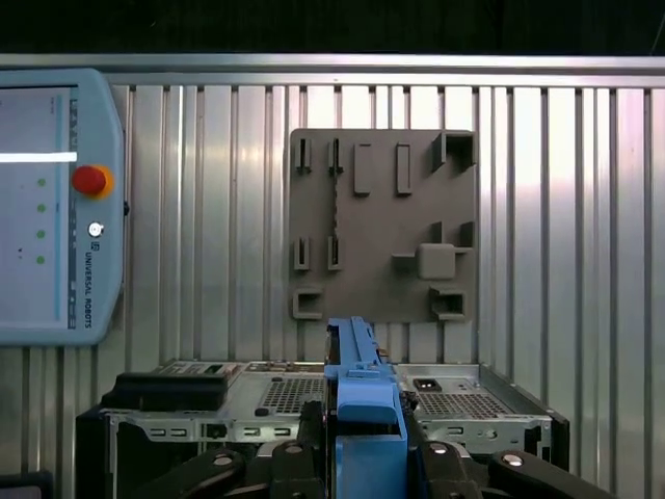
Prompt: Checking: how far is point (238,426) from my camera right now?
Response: About 29.6 centimetres.

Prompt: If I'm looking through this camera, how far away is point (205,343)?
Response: About 46.4 centimetres.

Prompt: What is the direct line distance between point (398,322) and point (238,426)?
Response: About 22.4 centimetres.

